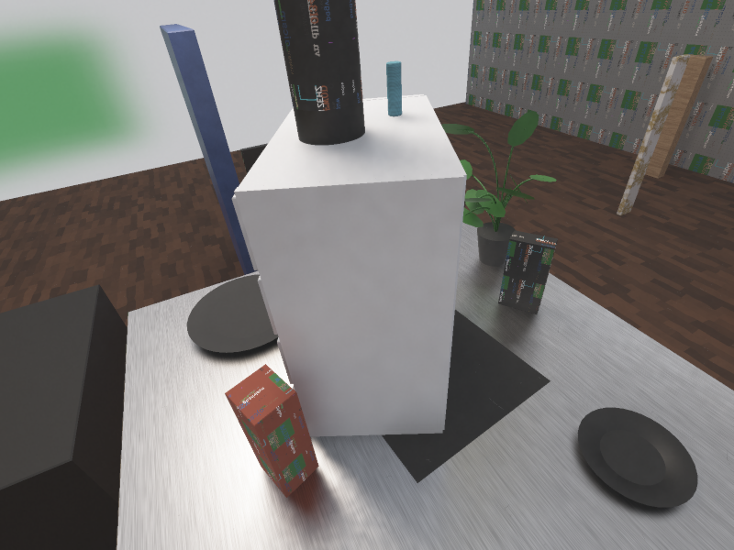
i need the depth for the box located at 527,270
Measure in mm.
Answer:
772
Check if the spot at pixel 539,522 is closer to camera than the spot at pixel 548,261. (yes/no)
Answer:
Yes.
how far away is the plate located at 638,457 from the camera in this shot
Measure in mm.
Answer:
561
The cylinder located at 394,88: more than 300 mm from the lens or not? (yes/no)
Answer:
Yes.
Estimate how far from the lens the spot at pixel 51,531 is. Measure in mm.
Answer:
1092
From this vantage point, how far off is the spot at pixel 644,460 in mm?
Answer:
557
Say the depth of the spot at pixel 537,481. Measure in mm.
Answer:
549
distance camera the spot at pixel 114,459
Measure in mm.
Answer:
1223
